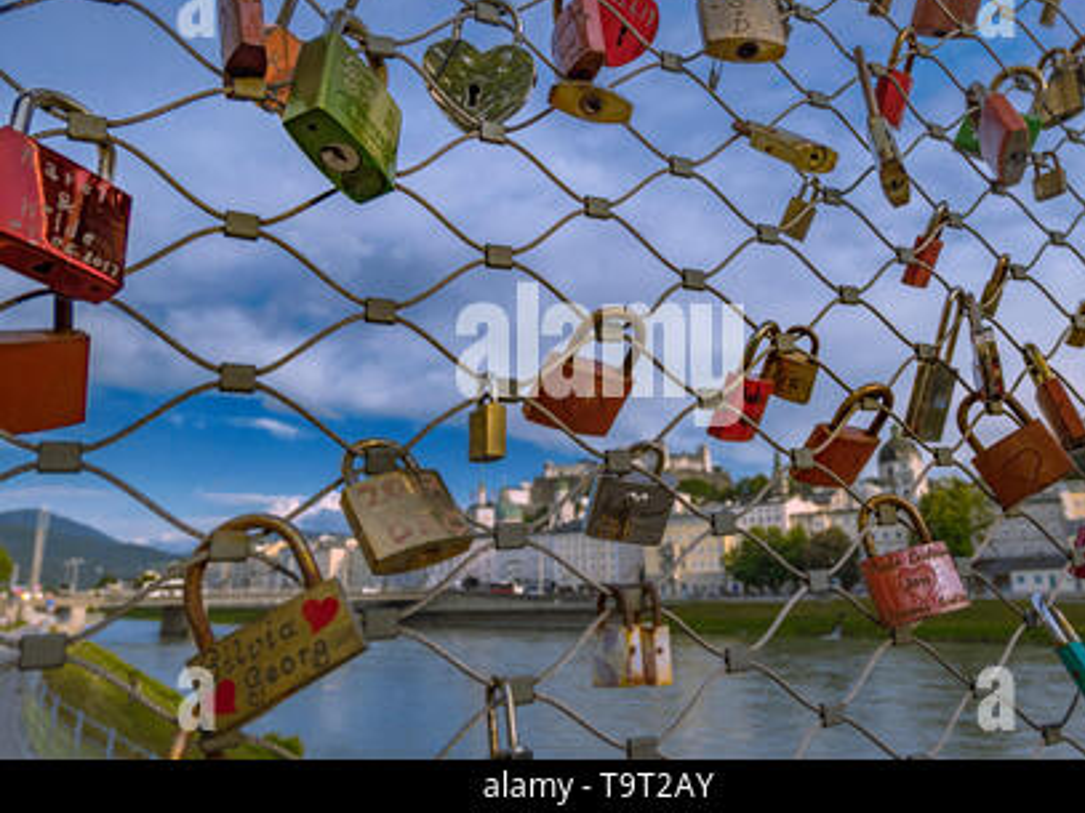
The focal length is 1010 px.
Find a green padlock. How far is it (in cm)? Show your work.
Location: (345, 113)
Opposite edges: (331, 14), (366, 201)
Apparent size = √((366 − 331)² + (201 − 14)²) = 190 px
Actual size ≈ 5.5 cm
Distance = focal length × actual size / apparent size = 1010 × 5.5 / 190 = 29.2 cm
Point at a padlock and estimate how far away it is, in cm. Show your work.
Location: (270, 635)
Opposite edges: (225, 731), (307, 547)
Apparent size = √((307 − 225)² + (731 − 547)²) = 201 px
Actual size ≈ 5.4 cm
Distance = focal length × actual size / apparent size = 1010 × 5.4 / 201 = 27.1 cm
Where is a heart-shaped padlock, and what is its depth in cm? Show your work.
Location: (481, 70)
Opposite edges: (465, 129), (499, 1)
Apparent size = √((499 − 465)² + (129 − 1)²) = 132 px
Actual size ≈ 5.0 cm
Distance = focal length × actual size / apparent size = 1010 × 5.0 / 132 = 38.3 cm
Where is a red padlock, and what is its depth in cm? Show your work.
Location: (910, 571)
Opposite edges: (873, 497), (934, 617)
Apparent size = √((934 − 873)² + (617 − 497)²) = 135 px
Actual size ≈ 5.2 cm
Distance = focal length × actual size / apparent size = 1010 × 5.2 / 135 = 38.9 cm
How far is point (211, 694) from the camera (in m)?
0.272
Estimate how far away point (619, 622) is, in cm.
35.4
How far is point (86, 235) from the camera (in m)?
0.275
